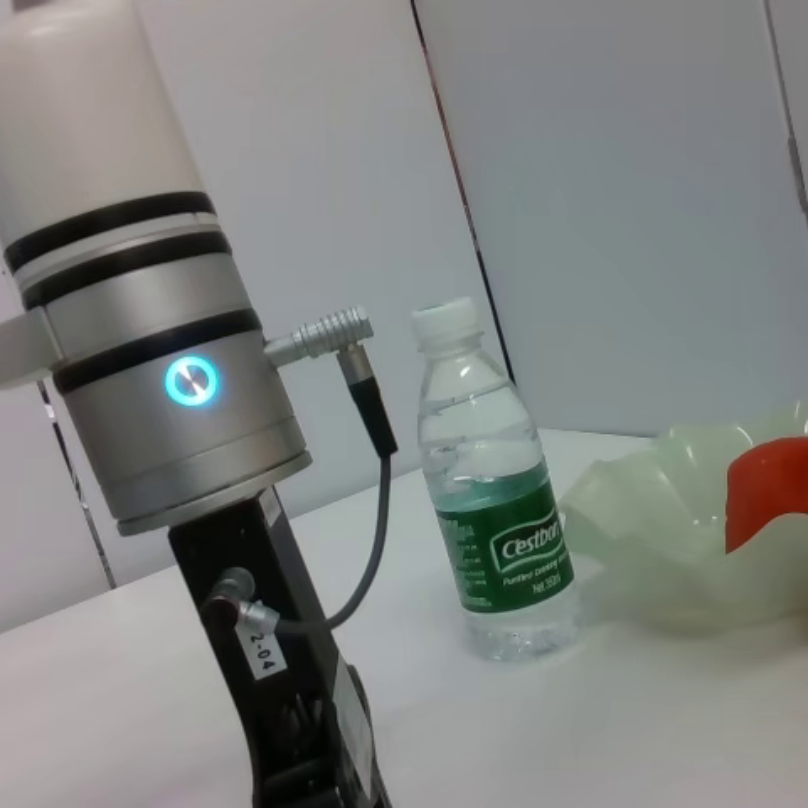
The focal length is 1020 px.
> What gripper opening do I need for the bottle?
Around 59 mm, I'd say.
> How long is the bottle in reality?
Maybe 176 mm.
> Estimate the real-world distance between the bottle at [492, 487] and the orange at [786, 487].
That's roughly 137 mm.
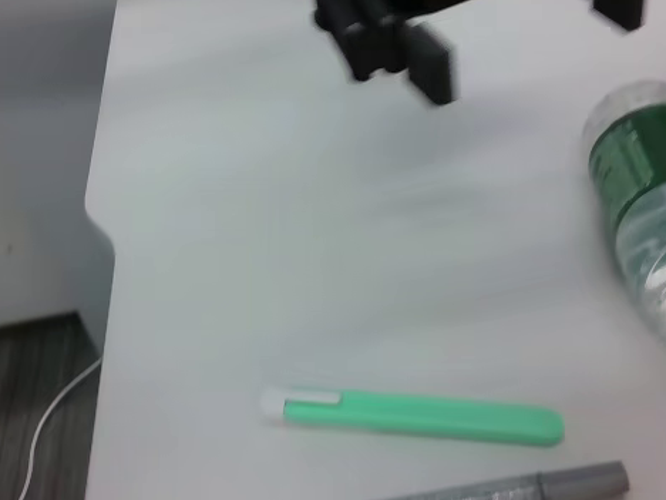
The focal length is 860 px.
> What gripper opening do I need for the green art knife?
Around 17 mm, I'd say.
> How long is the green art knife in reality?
Maybe 129 mm.
